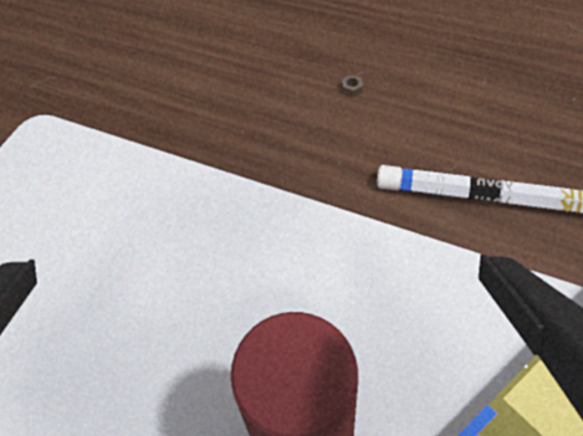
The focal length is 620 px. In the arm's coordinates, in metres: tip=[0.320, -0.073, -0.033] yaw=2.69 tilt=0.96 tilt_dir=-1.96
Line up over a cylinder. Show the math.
Cylinder: pixel (296, 381)
Going straight down, the gripper lands at: (279, 375)
Error right in the image: about 0.005 m
Error up in the image: about -0.002 m
Image right, in the arm's axes = (cos(yaw), sin(yaw)) = (cos(2.69), sin(2.69)) = (-0.900, 0.436)
Image up, in the arm's axes = (-sin(yaw), cos(yaw)) = (-0.436, -0.900)
Move = error right * image right + error up * image up = 0.005 * (-0.900, 0.436) + (-0.002) * (-0.436, -0.900) = (-0.004, 0.004) m
Target = tip + move = (0.320, -0.073) + (-0.004, 0.004) = (0.316, -0.069) m
Length of the move = sqrt((-0.004)^2 + 0.004^2) = 0.006 m
Lined up before moving (within 0.02 m)? 0.006 < 0.02, so yes
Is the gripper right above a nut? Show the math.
Nut: pixel (352, 82)
Going straight down, the gripper lands at: (279, 375)
Error right in the image: about 0.038 m
Error up in the image: about 0.167 m
Image right, in the arm's axes = (cos(yaw), sin(yaw)) = (cos(2.69), sin(2.69)) = (-0.900, 0.436)
Image up, in the arm's axes = (-sin(yaw), cos(yaw)) = (-0.436, -0.900)
Move = error right * image right + error up * image up = 0.038 * (-0.900, 0.436) + 0.167 * (-0.436, -0.900) = (-0.107, -0.134) m
Target = tip + move = (0.320, -0.073) + (-0.107, -0.134) = (0.213, -0.207) m
Length of the move = sqrt((-0.107)^2 + (-0.134)^2) = 0.171 m
Lined up (within 0.02 m)? 0.171 >= 0.02, so no
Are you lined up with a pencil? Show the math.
Pencil: pixel (495, 190)
Going straight down, the gripper lands at: (279, 375)
Error right in the image: about 0.089 m
Error up in the image: about 0.091 m
Image right, in the arm's axes = (cos(yaw), sin(yaw)) = (cos(2.69), sin(2.69)) = (-0.900, 0.436)
Image up, in the arm's axes = (-sin(yaw), cos(yaw)) = (-0.436, -0.900)
Move = error right * image right + error up * image up = 0.089 * (-0.900, 0.436) + 0.091 * (-0.436, -0.900) = (-0.120, -0.043) m
Target = tip + move = (0.320, -0.073) + (-0.120, -0.043) = (0.200, -0.116) m
Length of the move = sqrt((-0.120)^2 + (-0.043)^2) = 0.127 m
Lined up (within 0.02 m)? 0.127 >= 0.02, so no
